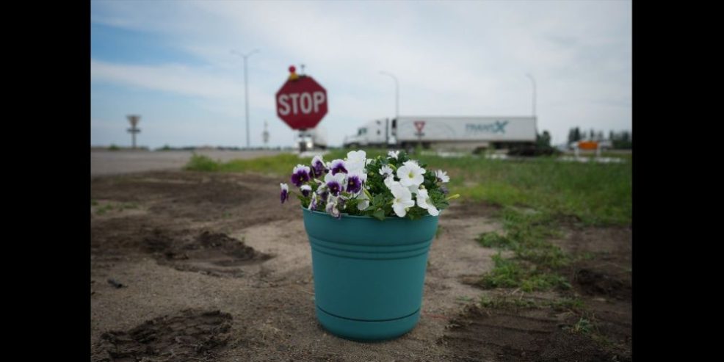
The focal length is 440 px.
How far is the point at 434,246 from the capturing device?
470 cm

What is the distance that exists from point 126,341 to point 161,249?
6.94ft

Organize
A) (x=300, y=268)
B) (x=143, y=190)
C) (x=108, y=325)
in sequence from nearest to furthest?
(x=108, y=325), (x=300, y=268), (x=143, y=190)

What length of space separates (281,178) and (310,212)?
8.87 metres

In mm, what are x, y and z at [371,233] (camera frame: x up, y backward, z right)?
(-265, -2256, 47)

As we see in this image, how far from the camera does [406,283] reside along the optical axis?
2.44m

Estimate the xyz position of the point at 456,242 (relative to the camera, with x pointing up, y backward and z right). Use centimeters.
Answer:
(-67, -486, 103)

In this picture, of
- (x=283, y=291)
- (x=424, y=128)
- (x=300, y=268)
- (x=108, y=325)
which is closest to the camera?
(x=108, y=325)

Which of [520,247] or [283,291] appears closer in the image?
[283,291]

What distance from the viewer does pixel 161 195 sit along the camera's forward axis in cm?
830

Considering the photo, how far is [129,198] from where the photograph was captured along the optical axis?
7.81 metres

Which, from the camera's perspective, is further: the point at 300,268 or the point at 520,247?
the point at 520,247

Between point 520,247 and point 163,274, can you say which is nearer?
point 163,274

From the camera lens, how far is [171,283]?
3.42m

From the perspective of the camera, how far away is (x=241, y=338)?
8.13ft

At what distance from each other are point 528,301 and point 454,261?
104 cm

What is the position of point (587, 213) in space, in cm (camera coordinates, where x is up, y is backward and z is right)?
(-49, -676, 342)

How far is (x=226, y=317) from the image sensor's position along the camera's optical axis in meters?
2.74

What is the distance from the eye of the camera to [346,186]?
230 cm

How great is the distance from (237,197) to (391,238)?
6182 millimetres

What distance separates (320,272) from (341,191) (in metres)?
0.53

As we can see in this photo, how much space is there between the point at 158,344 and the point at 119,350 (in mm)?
190

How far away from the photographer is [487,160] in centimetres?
1480
